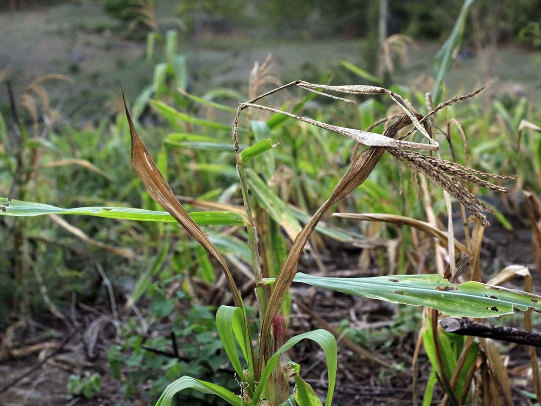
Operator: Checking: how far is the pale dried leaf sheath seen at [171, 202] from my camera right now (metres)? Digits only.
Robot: 1.17
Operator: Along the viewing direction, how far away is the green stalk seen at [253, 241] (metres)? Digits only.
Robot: 1.21
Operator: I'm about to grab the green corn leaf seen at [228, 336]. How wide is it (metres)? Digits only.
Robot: 0.04
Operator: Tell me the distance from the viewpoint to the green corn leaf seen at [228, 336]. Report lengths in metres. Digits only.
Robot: 1.19
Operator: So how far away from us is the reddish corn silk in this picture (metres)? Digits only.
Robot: 1.23
